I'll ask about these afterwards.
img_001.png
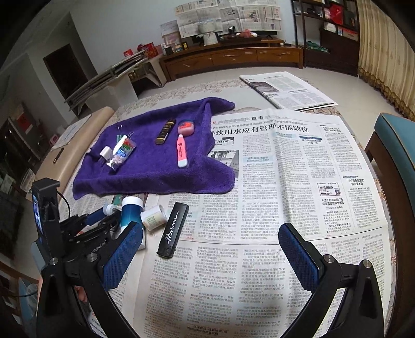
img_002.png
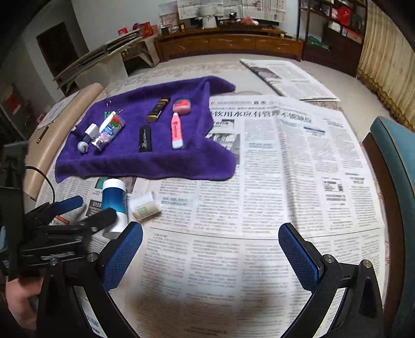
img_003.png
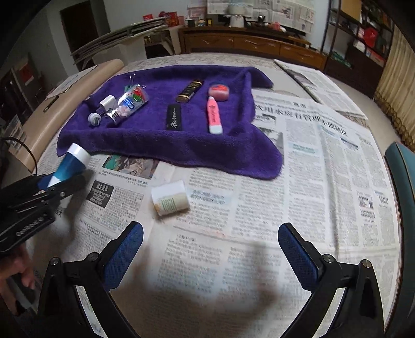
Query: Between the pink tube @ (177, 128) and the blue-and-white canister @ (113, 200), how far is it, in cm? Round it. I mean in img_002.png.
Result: About 14 cm
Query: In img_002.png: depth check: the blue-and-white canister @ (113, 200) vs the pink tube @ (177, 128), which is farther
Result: The pink tube
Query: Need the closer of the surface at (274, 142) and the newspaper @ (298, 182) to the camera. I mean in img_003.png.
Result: The newspaper @ (298, 182)
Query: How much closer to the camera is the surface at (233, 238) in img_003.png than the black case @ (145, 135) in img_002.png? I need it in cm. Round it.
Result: 11 cm
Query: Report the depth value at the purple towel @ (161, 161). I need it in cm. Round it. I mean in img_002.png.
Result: About 20 cm
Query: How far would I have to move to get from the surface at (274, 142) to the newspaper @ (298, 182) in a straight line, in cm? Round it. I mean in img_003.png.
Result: About 6 cm
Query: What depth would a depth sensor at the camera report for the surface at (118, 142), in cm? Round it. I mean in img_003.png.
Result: About 18 cm
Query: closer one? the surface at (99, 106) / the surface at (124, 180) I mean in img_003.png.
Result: The surface at (124, 180)
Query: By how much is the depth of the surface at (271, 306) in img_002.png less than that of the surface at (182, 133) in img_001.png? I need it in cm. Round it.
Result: 19 cm
